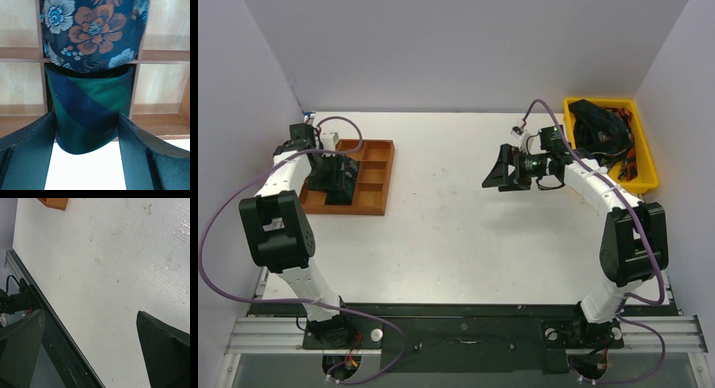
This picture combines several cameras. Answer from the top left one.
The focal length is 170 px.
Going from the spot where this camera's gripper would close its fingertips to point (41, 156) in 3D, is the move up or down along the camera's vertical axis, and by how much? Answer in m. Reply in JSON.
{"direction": "down", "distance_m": 0.019}

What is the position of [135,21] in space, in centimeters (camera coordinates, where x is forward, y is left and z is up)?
(11.1, -2.6, 4.7)

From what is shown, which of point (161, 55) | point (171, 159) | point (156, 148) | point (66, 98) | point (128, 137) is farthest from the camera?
point (161, 55)

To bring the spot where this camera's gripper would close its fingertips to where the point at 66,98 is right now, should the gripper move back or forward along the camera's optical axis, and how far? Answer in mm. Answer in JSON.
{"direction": "back", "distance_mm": 25}

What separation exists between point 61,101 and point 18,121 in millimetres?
107

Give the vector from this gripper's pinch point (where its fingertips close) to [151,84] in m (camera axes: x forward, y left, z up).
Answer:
(0.062, -0.077, 0.032)

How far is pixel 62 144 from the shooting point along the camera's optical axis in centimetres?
14.6

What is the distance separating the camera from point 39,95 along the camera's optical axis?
206mm

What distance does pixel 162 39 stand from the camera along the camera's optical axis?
190mm

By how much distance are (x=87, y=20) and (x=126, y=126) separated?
6.8 cm

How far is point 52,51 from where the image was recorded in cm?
11.5

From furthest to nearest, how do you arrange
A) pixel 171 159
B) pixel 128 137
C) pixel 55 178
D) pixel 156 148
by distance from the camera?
1. pixel 55 178
2. pixel 128 137
3. pixel 156 148
4. pixel 171 159

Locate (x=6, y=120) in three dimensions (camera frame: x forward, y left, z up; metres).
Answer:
(0.206, 0.107, -0.031)

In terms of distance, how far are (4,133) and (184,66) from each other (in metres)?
0.22

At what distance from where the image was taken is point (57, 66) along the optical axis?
0.441ft

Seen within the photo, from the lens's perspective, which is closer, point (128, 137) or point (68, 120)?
point (128, 137)

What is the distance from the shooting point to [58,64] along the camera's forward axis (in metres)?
0.12

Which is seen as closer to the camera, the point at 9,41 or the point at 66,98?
the point at 66,98

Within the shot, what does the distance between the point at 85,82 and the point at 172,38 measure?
0.425 feet

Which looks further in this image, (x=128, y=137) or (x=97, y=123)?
(x=97, y=123)

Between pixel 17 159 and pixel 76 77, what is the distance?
0.07 meters

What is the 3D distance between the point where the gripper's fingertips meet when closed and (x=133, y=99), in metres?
0.05

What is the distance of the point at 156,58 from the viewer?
0.16m

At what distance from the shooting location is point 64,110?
12.9 cm

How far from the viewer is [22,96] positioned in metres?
0.20

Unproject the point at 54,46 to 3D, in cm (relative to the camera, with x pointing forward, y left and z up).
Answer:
(11.0, 2.6, 3.1)

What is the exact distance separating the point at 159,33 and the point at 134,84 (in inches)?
2.81
